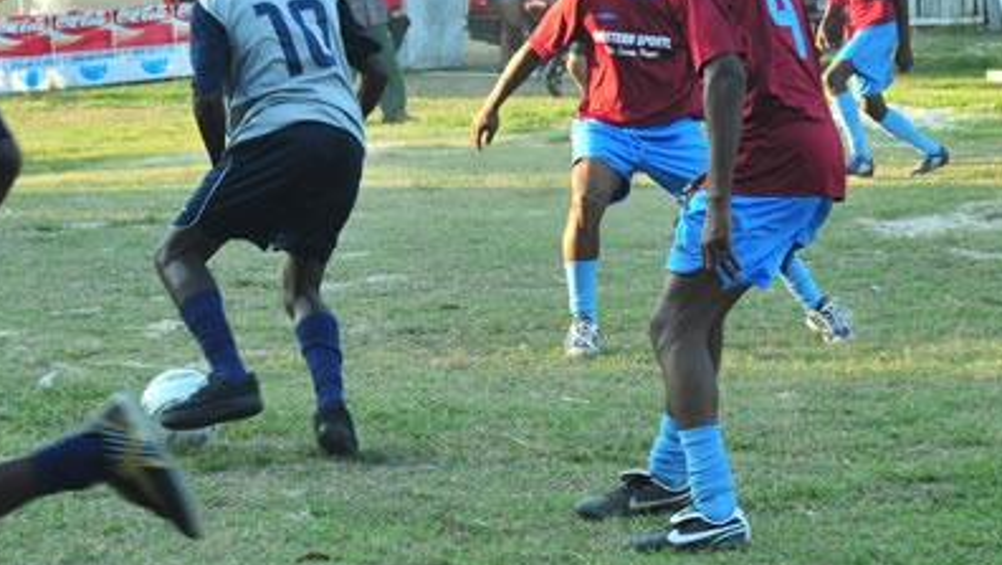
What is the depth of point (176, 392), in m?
6.875
